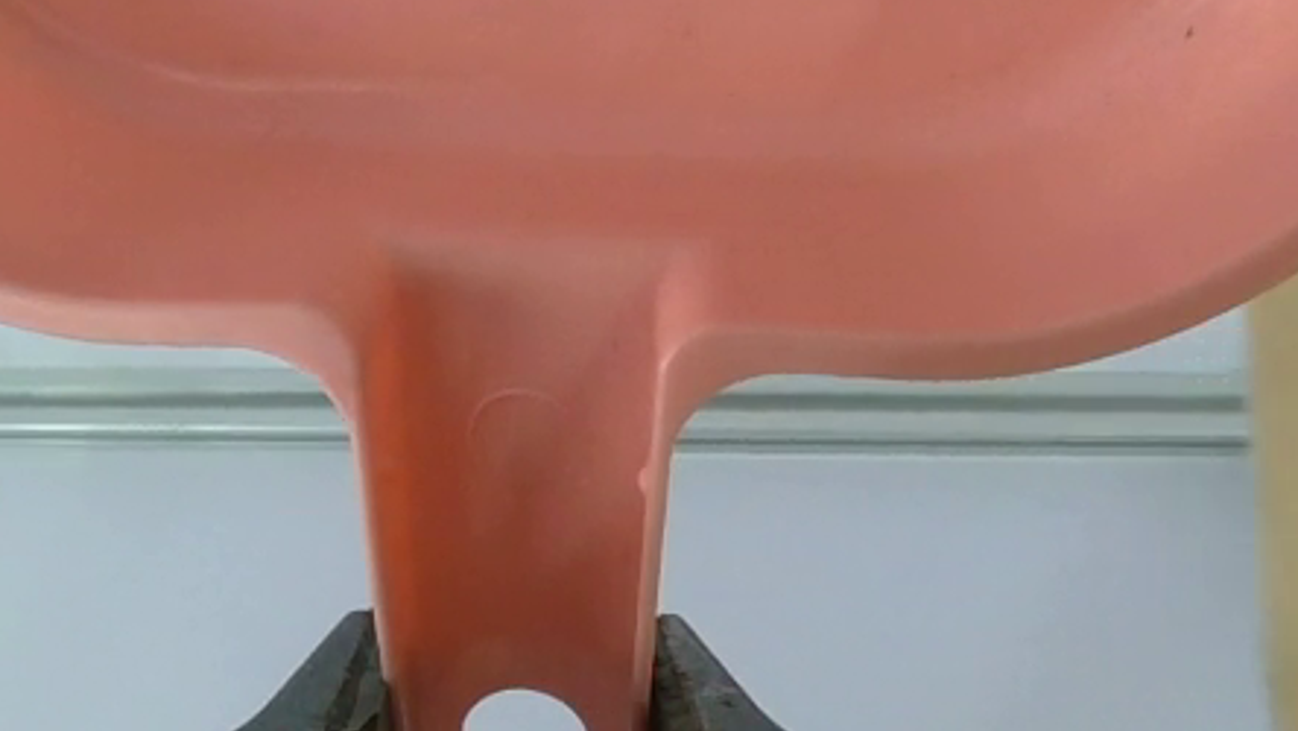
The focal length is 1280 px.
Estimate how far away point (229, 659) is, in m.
0.548
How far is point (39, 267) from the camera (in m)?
0.107
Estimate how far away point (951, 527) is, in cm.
54.7
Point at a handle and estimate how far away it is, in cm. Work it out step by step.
Location: (507, 416)
Endpoints: (384, 632), (653, 621)
Apparent size = sqrt((653 - 384)**2 + (632 - 621)**2) = 269 px
True size ~ 2.5 cm
Distance from the camera = focal length * true size / apparent size = 1280 * 2.5 / 269 = 11.9 cm
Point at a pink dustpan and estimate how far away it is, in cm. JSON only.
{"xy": [559, 95], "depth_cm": 12.7}
